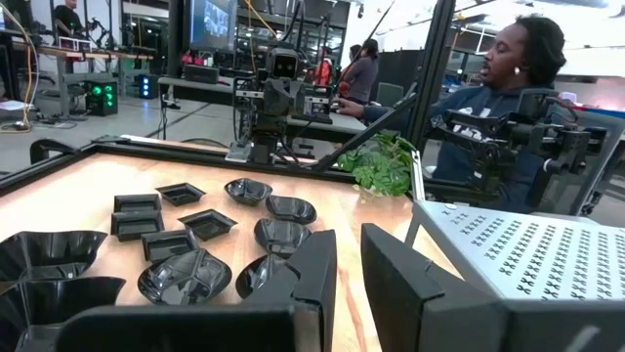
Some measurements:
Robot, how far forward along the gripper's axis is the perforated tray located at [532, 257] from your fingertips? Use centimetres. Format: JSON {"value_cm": 8.0}
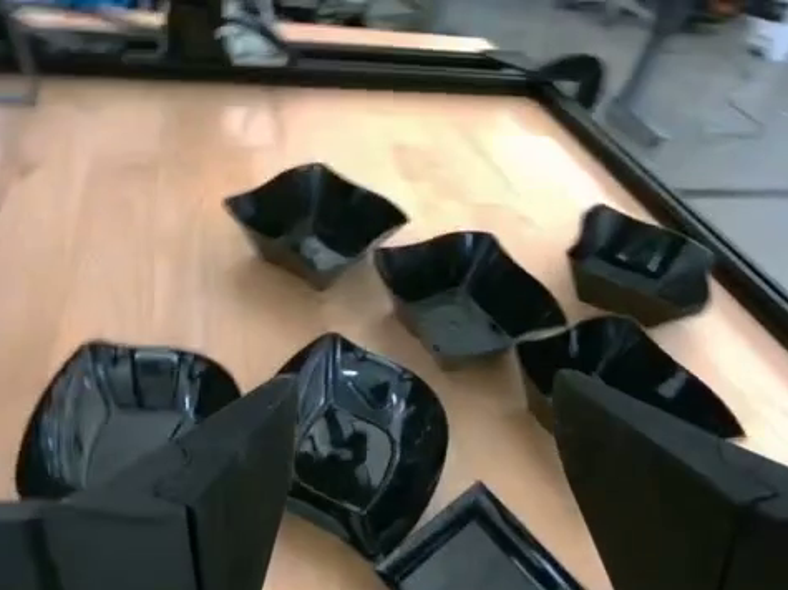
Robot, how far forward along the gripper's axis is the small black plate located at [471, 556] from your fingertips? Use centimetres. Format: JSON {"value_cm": 7.1}
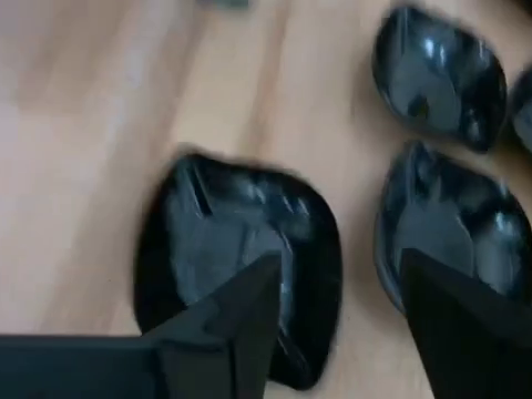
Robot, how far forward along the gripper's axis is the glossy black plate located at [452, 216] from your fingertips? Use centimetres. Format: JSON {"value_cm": 5.9}
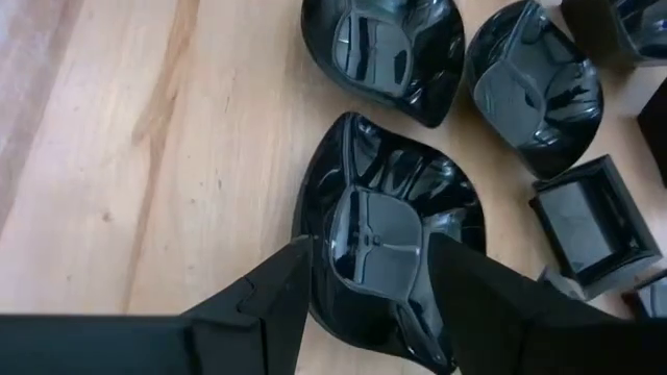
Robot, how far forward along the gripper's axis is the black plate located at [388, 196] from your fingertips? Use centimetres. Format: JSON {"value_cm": 2.8}
